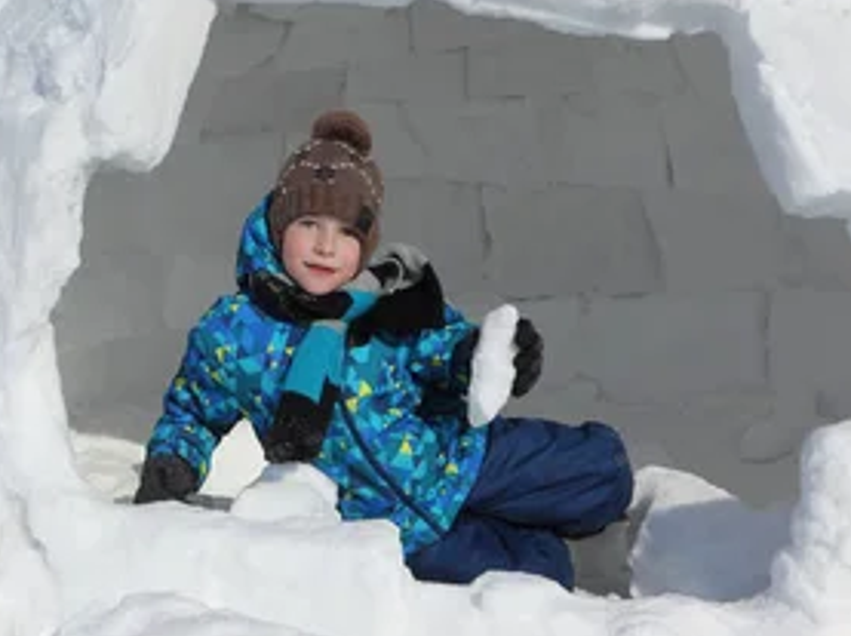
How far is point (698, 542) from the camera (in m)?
3.064
